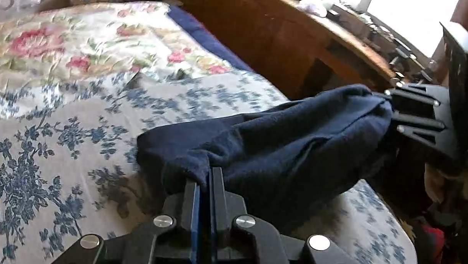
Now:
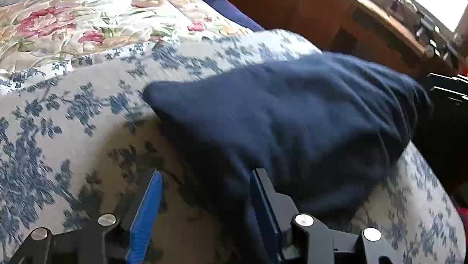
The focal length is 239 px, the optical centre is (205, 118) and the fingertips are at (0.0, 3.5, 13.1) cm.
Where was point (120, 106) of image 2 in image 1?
[99, 137]
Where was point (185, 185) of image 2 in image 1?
[142, 199]
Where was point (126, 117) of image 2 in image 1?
[102, 146]
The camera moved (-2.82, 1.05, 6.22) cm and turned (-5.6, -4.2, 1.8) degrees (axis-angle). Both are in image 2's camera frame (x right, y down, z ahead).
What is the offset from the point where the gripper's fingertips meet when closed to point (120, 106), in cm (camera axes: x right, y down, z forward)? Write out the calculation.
Match in image 1: (99, 137)
Lens distortion: too large to triangulate
Depth by eye ≈ 19.9 cm
Right of the camera ≈ -7.4 cm
Down from the camera ≈ -1.0 cm
Offset = (right, down, depth) − fingertips = (-7.4, -1.0, 19.9) − (0.0, 3.5, 13.1) = (-7.4, -4.5, 6.8) cm
Would closing now pinch that exact spot? no
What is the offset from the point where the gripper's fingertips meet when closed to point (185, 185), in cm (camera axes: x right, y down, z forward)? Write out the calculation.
Match in image 1: (142, 199)
Lens distortion: too large to triangulate
Depth by eye ≈ 16.4 cm
Right of the camera ≈ -1.4 cm
Down from the camera ≈ 4.8 cm
Offset = (right, down, depth) − fingertips = (-1.4, 4.8, 16.4) − (0.0, 3.5, 13.1) = (-1.4, 1.3, 3.3) cm
Would closing now pinch that exact spot? no
